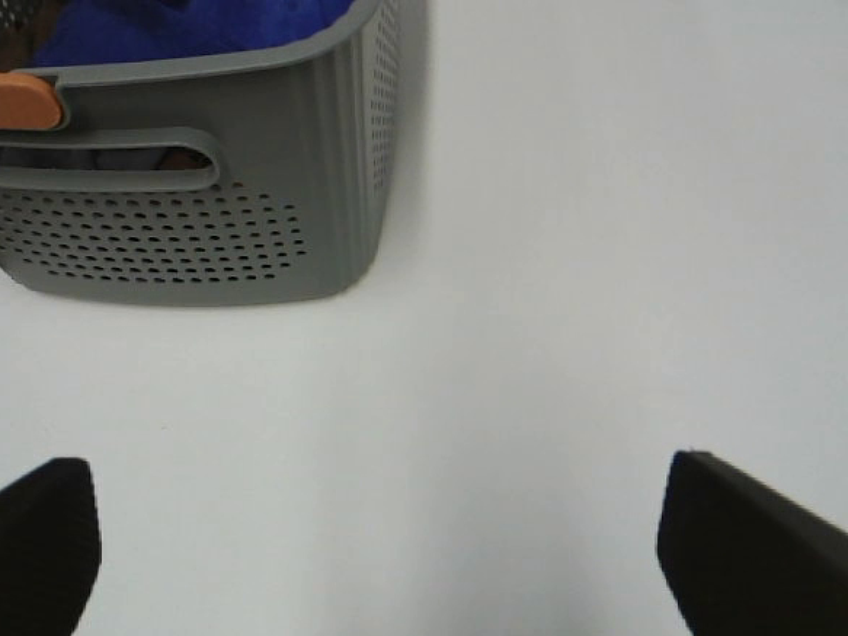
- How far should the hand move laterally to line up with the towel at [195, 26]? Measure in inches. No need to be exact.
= 4 left
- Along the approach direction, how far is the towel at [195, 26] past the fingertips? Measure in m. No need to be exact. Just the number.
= 0.39
